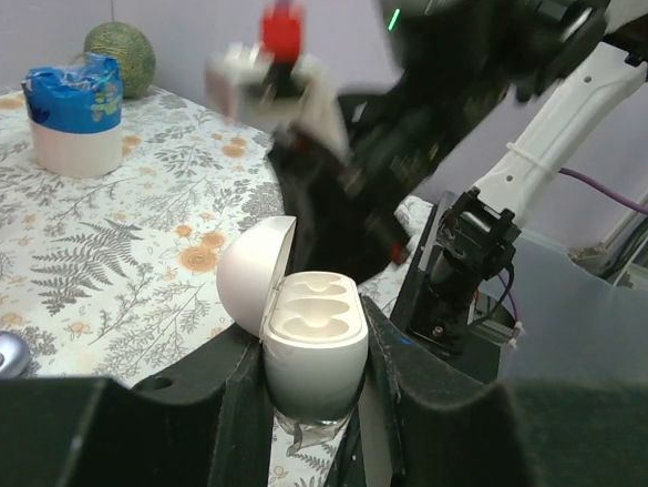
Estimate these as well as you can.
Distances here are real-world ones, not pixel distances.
Q1. Could you work out the distance between the point at 232,335 and the point at 301,95?
A1. About 14.1 centimetres

Q2. Find the distance between the charging case near 315,346 and the camera.
A2. About 8.9 centimetres

Q3. which one closer to camera, the point at 120,420 or the point at 222,379?
A3. The point at 120,420

Q4. Is the point at 340,327 in front of the point at 301,95, as seen from the camera? (yes/no)
A4. Yes

